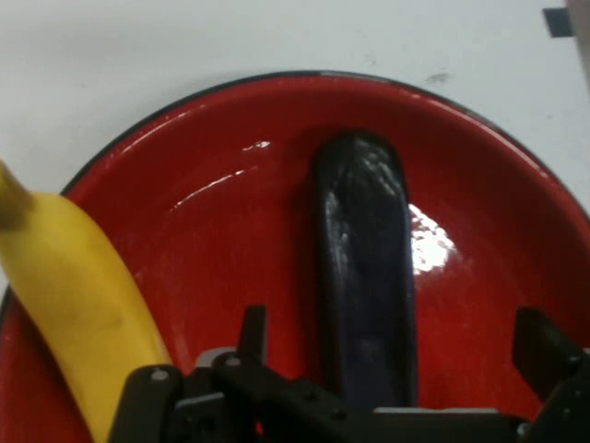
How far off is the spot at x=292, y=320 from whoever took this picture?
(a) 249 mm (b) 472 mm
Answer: (a)
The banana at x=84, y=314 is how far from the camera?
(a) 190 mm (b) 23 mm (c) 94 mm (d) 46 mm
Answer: (a)
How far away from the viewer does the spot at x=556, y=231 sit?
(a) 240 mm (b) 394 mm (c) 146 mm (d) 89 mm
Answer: (a)
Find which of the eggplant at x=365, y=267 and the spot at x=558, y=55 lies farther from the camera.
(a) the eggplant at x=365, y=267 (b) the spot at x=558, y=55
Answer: (b)
